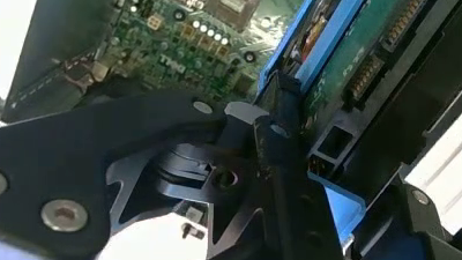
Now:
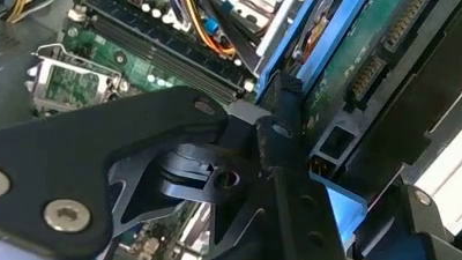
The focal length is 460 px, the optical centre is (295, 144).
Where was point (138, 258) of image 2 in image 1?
hidden
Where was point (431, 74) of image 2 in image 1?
moved
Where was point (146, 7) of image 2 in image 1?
out of view
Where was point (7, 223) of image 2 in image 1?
on the gripper
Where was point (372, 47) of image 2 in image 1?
moved
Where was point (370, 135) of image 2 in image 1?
moved
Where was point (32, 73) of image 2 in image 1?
out of view
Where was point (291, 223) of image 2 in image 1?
on the gripper
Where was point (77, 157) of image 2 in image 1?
on the gripper
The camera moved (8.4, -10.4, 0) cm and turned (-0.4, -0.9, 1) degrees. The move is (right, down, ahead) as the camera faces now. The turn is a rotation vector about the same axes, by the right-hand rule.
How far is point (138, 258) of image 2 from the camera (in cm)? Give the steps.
Match in image 1: hidden, so can't triangulate
Depth by eye ≈ 44.7 cm
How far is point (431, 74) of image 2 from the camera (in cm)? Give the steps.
Match in image 1: it moved, so can't triangulate
Depth by eye ≈ 11.6 cm
